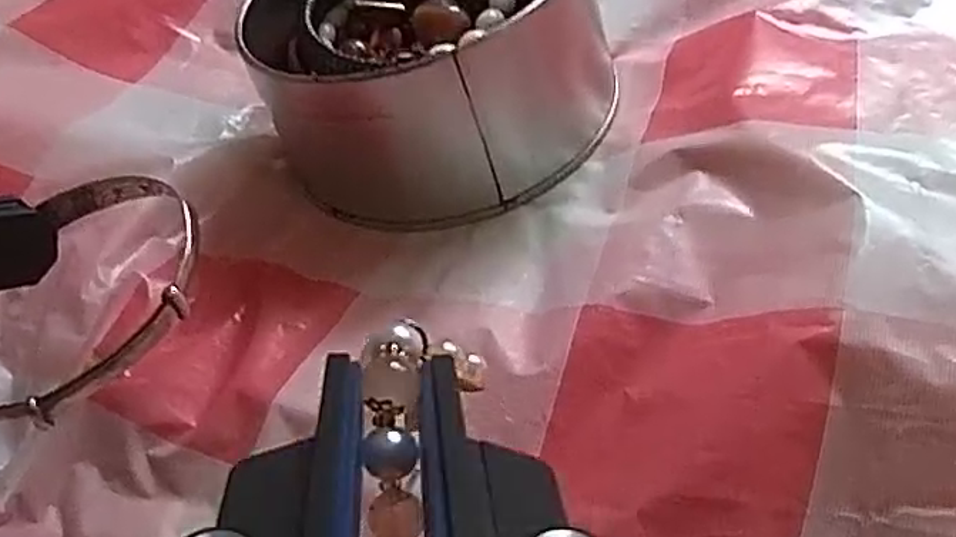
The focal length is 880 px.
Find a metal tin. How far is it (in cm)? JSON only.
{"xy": [453, 138], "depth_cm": 20.8}
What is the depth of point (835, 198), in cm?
17.1
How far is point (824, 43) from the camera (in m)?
0.215
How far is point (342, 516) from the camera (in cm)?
8.5
